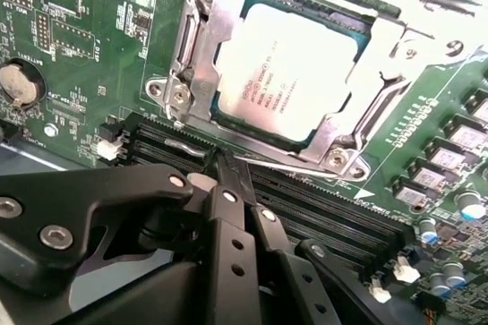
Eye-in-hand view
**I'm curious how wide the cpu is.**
4.9 centimeters

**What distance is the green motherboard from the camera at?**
15.0 centimeters

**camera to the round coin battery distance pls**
16.9 centimeters

